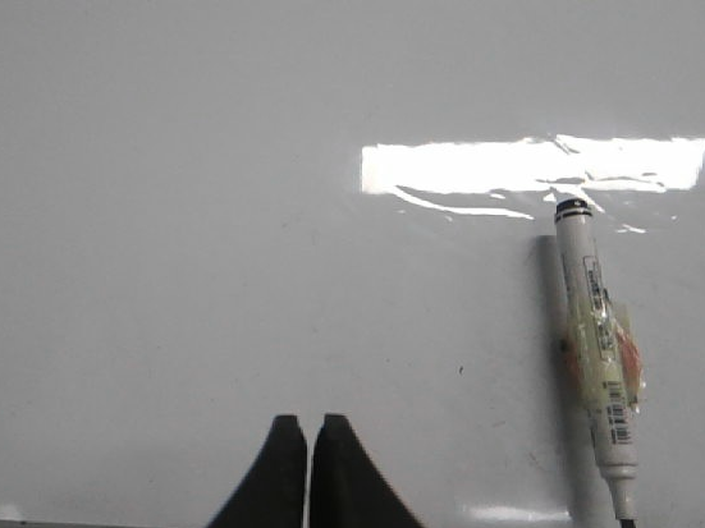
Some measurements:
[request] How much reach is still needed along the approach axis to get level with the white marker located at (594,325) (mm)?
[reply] 136 mm
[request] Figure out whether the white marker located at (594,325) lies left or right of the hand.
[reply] Right
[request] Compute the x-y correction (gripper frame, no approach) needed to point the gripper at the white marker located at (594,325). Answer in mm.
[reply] 117 mm right and 35 mm down
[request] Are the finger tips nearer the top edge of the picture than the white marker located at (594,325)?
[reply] No
